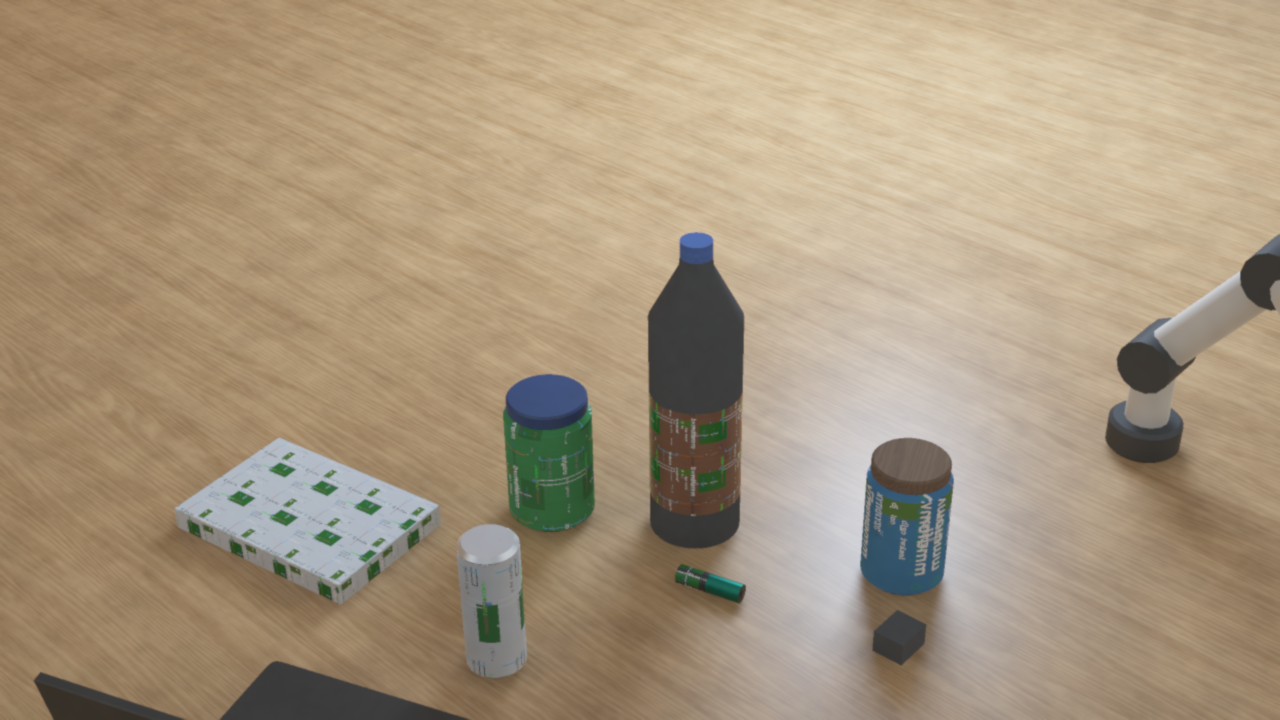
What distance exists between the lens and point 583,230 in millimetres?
2170

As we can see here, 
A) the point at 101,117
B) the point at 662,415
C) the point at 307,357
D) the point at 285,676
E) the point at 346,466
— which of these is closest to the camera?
the point at 285,676

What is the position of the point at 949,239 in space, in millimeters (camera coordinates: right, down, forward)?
(394, -153, 2136)

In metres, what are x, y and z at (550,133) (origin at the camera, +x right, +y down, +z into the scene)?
(-0.130, -0.328, 2.428)

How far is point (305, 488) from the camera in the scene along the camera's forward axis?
1659 mm

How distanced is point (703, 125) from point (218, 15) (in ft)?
3.09

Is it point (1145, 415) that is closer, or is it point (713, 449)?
point (713, 449)

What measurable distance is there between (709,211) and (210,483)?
2.615 feet

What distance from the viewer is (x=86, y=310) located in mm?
2011

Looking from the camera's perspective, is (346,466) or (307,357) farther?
(307,357)

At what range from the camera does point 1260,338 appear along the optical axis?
1.92 metres

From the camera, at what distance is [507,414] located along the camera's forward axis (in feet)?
5.23

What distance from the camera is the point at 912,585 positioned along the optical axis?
153.3 centimetres

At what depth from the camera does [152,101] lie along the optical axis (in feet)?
8.35

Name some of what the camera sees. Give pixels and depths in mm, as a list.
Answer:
- bottle (695, 402): 1520 mm
- jar (906, 516): 1492 mm

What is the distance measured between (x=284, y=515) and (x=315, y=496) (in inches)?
1.55

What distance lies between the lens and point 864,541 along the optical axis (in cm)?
154.5

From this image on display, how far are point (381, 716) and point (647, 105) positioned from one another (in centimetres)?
131.6
